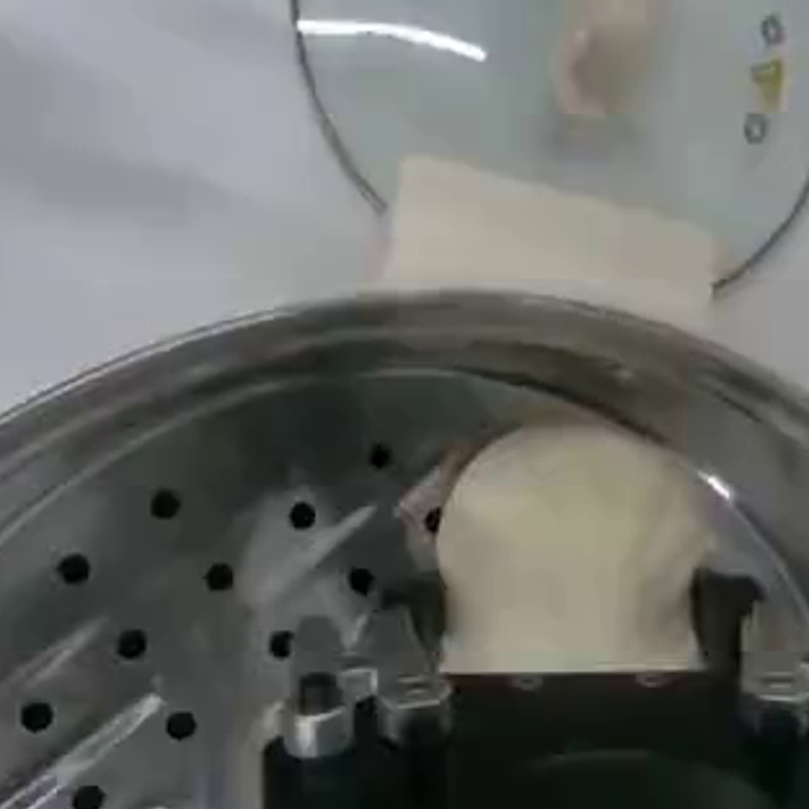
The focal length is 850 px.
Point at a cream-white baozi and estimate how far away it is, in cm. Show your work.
Location: (562, 531)
Endpoints: (435, 549), (712, 549)
Size in the image = 712 - 435 = 277 px
True size ≈ 6.5 cm
Distance = focal length · true size / size in the image = 850 · 6.5 / 277 = 19.9 cm
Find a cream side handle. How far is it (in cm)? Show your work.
Location: (549, 244)
Endpoints: (390, 221), (714, 260)
Size in the image = √((714 - 390)² + (260 - 221)²) = 326 px
True size ≈ 7.3 cm
Distance = focal length · true size / size in the image = 850 · 7.3 / 326 = 19.0 cm
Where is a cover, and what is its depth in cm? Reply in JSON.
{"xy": [562, 37], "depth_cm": 39.0}
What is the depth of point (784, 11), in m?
0.436
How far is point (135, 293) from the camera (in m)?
0.345
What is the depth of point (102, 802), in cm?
19.4
